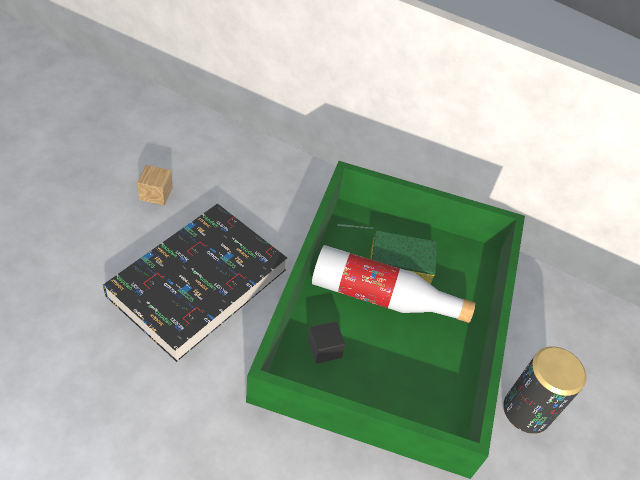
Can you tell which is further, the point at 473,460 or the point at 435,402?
the point at 435,402

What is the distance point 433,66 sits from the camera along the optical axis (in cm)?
116.0

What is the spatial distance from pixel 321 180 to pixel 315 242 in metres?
0.186

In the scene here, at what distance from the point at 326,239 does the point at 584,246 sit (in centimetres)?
52.1

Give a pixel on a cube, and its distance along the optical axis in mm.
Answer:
(326, 342), 904 mm

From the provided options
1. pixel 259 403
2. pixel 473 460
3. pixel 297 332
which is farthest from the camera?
pixel 297 332

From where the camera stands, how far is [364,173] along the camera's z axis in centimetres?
106.2

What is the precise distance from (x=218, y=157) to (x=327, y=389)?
0.460 meters

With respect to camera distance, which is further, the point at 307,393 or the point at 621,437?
the point at 621,437

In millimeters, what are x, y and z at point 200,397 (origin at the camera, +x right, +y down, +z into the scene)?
(-155, 204, 881)

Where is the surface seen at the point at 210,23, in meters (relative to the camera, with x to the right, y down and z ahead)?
(-0.217, -0.428, 1.344)

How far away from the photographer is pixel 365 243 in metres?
1.067

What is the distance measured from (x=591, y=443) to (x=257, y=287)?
0.499 meters

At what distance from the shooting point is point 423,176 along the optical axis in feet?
4.399

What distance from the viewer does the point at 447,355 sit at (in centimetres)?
95.6

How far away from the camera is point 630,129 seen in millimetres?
1062

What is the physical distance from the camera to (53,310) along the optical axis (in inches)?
36.91

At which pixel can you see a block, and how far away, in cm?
(155,185), 104.6 cm

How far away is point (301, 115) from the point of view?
1.392 m
